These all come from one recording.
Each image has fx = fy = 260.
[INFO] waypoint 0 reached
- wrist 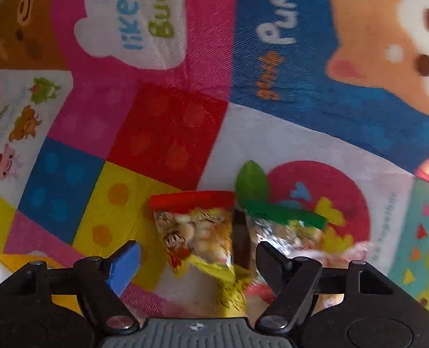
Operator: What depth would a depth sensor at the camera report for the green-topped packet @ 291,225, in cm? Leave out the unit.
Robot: 18.8
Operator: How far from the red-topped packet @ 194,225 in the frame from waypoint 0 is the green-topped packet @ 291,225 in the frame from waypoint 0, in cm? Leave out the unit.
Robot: 7.5
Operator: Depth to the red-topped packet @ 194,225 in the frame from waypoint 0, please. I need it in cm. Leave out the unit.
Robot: 20.0
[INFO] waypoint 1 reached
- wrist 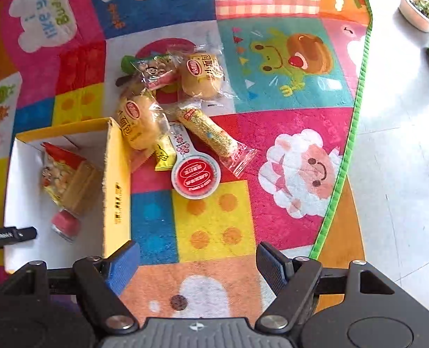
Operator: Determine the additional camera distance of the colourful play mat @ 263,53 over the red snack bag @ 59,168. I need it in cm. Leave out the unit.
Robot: 6.8
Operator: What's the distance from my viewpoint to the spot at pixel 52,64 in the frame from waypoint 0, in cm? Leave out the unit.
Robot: 26.1
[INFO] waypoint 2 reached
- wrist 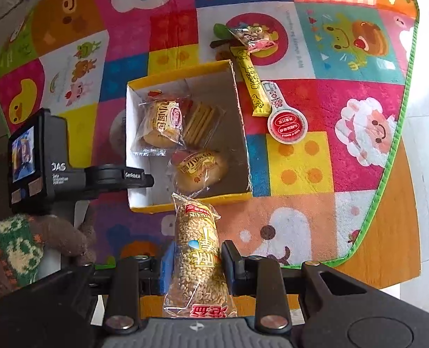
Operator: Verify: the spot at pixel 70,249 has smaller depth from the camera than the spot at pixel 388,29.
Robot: Yes.
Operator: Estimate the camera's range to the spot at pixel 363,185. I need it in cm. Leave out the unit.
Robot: 35.5
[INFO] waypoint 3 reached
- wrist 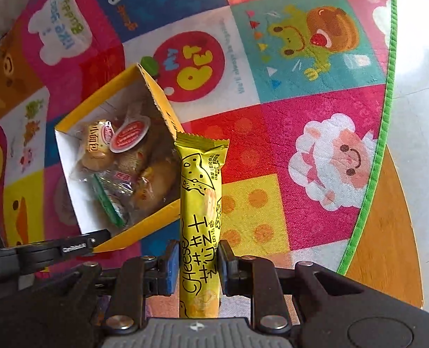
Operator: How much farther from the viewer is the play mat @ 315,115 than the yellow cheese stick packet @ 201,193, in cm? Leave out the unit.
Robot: 18.6
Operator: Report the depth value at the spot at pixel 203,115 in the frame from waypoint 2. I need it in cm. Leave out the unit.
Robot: 38.4
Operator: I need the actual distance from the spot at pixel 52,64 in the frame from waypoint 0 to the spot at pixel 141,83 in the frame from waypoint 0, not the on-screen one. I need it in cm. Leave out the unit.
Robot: 13.2
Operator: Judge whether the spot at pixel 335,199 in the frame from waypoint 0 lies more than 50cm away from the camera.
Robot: No.
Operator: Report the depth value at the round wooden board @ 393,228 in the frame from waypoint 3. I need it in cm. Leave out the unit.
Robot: 26.6
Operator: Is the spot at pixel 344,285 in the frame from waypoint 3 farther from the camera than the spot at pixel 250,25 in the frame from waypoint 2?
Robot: No.
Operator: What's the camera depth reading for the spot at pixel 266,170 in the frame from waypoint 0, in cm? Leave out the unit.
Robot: 22.7
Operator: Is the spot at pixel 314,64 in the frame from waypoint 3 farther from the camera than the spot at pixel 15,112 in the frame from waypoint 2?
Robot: No.
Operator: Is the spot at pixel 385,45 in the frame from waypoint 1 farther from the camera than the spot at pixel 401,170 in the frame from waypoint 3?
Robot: Yes.
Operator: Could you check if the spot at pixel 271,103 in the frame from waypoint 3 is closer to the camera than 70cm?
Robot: Yes.
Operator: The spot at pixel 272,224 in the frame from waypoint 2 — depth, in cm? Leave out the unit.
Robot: 36.6
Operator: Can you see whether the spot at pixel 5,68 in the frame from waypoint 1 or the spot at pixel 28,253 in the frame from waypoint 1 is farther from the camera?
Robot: spot at pixel 5,68 in the frame from waypoint 1
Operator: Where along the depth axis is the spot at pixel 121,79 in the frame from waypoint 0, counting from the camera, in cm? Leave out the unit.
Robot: 25.9
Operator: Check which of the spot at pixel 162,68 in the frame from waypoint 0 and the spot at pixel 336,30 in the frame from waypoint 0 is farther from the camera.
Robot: spot at pixel 162,68 in the frame from waypoint 0
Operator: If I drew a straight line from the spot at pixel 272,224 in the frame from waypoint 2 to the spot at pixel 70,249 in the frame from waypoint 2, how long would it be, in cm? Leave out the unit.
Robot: 26.9
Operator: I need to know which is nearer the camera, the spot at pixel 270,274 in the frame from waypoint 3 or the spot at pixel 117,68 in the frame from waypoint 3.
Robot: spot at pixel 270,274 in the frame from waypoint 3
